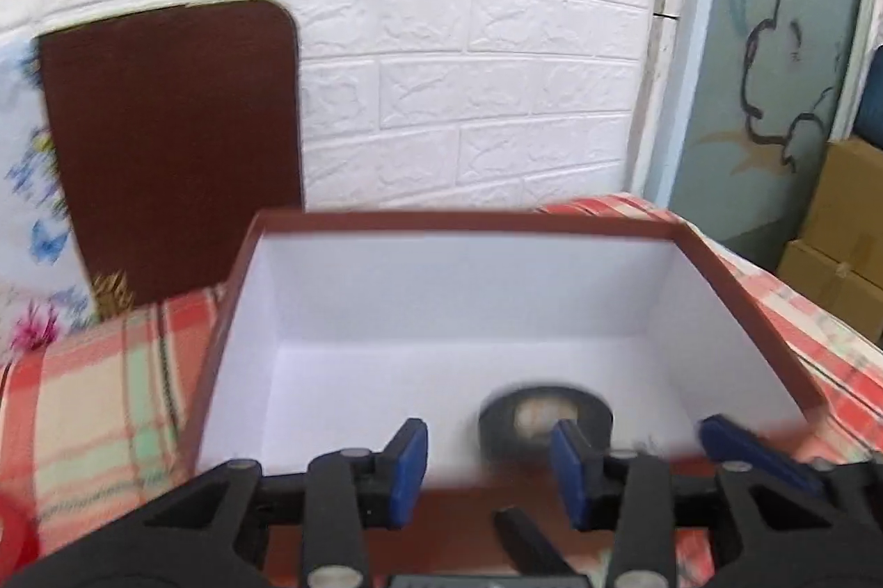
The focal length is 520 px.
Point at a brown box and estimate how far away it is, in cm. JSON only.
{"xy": [879, 215], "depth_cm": 95.4}
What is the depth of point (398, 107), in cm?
46.4
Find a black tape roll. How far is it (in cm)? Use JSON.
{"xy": [515, 420], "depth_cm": 29.3}
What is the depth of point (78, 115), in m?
0.268
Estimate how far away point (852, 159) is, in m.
0.970
